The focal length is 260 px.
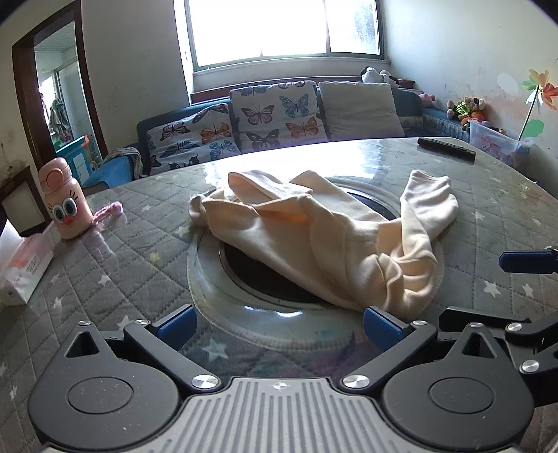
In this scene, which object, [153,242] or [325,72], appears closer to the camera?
[153,242]

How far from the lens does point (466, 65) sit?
1241 millimetres

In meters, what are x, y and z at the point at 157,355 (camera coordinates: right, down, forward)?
(-0.040, 0.036, 0.072)

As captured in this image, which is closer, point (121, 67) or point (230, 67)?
point (121, 67)

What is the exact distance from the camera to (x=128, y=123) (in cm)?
163.6

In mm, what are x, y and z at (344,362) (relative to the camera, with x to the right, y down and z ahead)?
(47, 88, 177)

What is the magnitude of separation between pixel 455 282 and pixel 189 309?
248 millimetres

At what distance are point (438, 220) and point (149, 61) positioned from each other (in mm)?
2131

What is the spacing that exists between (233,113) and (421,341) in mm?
1877

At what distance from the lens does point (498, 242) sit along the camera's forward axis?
0.260 meters

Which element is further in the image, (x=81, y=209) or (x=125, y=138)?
(x=125, y=138)

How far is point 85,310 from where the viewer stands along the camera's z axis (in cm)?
24.2

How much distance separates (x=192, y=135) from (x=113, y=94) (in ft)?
2.808

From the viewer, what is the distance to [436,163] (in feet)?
1.566

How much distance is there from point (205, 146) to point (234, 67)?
1.194 metres

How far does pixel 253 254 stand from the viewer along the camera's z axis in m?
0.258

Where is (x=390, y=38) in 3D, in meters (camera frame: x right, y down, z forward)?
(1.206, -2.284, 1.980)

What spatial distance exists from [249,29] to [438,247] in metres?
2.814

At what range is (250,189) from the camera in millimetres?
340

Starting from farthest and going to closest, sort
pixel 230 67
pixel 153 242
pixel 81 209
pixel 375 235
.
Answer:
1. pixel 230 67
2. pixel 81 209
3. pixel 153 242
4. pixel 375 235

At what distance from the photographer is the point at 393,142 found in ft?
1.950

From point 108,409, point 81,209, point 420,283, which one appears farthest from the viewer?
point 81,209

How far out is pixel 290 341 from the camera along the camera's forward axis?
0.642 feet
